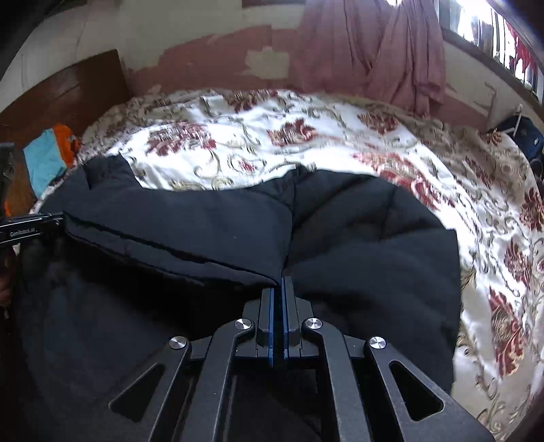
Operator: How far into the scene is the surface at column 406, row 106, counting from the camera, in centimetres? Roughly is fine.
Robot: 61 centimetres.
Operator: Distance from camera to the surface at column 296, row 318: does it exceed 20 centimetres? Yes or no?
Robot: No.
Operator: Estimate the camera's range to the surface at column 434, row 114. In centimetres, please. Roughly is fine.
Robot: 60 centimetres.
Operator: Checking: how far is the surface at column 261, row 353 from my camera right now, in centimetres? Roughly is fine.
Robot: 6 centimetres.
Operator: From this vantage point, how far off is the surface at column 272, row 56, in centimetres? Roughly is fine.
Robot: 69 centimetres.
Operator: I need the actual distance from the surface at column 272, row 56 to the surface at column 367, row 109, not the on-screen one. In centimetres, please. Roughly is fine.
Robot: 49 centimetres.
